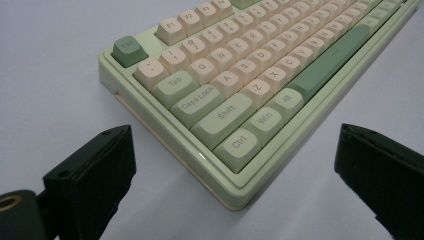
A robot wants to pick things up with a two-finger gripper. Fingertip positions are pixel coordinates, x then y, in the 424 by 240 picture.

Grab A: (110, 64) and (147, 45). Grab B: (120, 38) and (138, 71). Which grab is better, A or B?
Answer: A

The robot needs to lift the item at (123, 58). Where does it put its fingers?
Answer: [[105, 66], [150, 42]]

